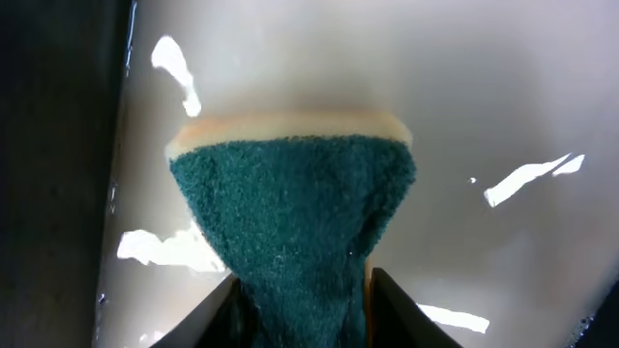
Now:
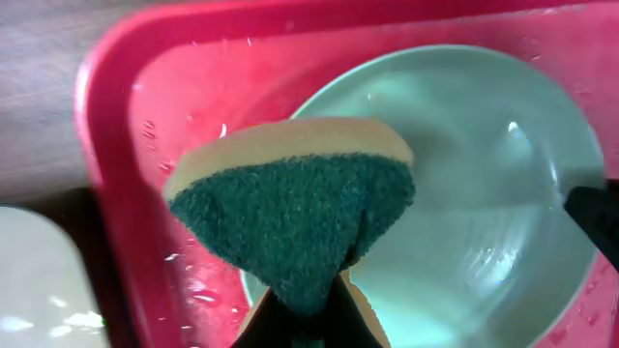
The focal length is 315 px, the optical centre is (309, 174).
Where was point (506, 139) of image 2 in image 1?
out of view
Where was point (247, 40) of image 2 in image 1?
out of view
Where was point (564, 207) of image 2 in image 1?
out of view
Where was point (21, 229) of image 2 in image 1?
out of view
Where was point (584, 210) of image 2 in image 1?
out of view
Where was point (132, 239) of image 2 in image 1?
out of view
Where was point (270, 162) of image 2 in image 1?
moved
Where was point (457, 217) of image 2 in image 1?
out of view
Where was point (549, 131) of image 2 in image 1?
out of view
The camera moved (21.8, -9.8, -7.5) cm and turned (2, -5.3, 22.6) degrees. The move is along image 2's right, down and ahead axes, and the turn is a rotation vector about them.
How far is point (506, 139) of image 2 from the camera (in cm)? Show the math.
In image 1: out of view, so can't triangulate
Depth ~ 16.4 cm
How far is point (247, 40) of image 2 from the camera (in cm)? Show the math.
In image 1: out of view, so can't triangulate
Depth ~ 14.5 cm
